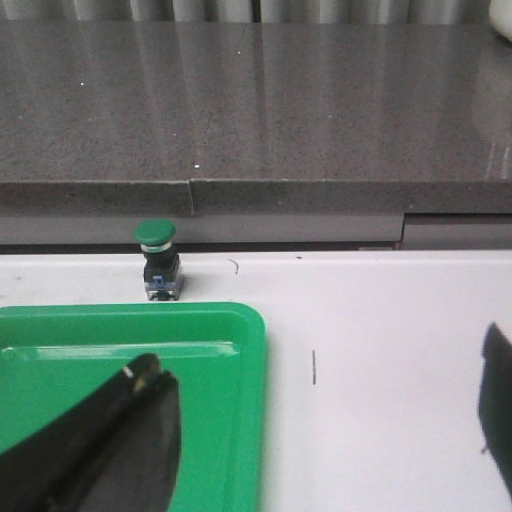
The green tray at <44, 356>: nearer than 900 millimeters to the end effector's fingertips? yes
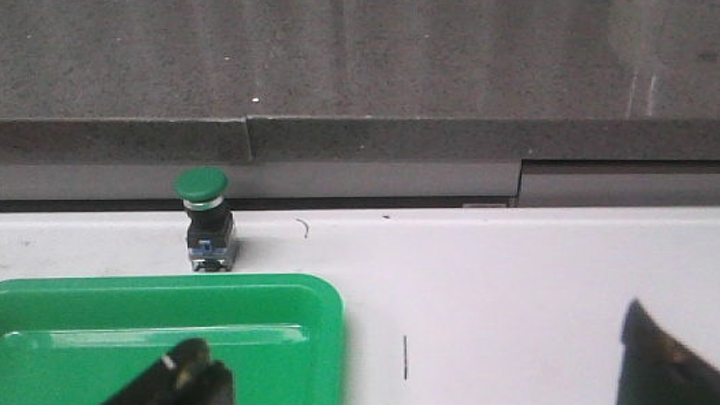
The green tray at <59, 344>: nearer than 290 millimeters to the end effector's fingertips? no
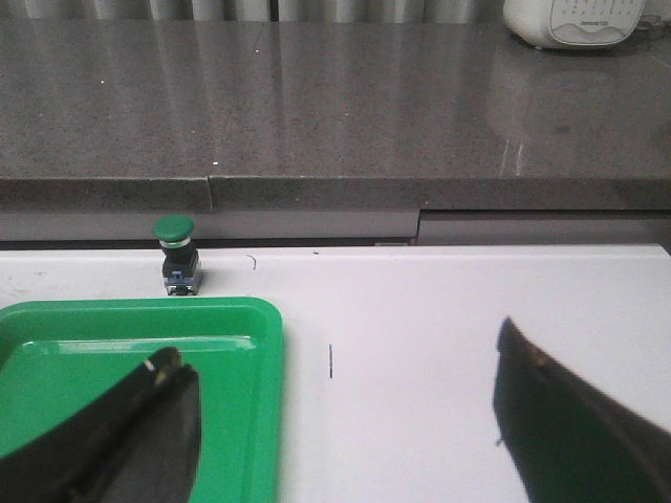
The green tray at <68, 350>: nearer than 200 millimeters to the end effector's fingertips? no
